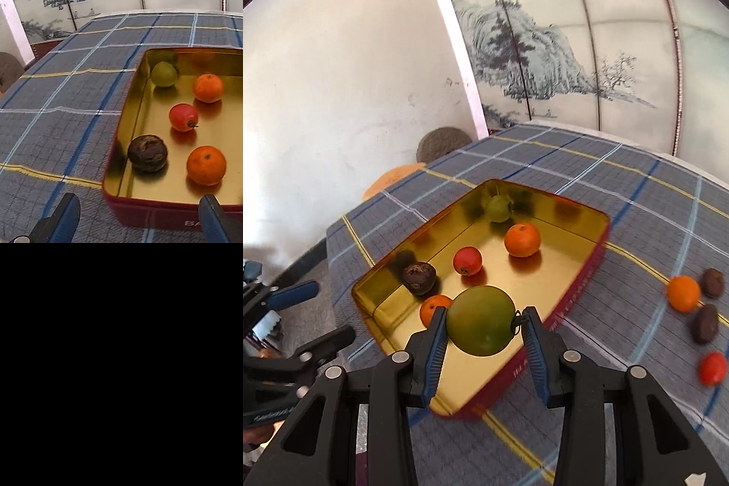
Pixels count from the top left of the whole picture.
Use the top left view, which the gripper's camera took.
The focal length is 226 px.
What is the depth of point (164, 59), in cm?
31.3
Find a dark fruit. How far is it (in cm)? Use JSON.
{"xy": [147, 153], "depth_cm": 21.1}
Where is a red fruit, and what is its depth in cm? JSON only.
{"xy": [183, 118], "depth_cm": 23.6}
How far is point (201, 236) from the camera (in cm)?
17.3
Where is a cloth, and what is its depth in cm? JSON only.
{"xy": [50, 124], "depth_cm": 30.2}
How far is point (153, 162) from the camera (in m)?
0.211
